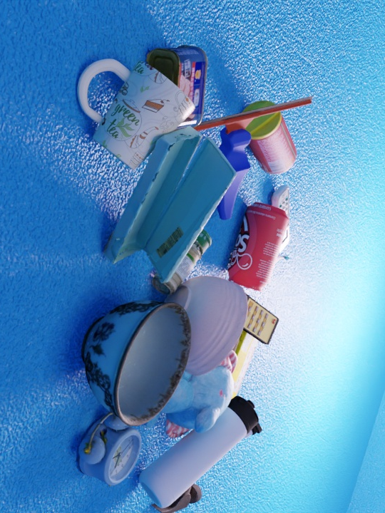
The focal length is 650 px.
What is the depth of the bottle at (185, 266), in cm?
94.0
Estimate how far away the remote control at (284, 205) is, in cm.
123.3
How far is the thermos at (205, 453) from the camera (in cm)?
109.7
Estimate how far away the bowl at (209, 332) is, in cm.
93.6
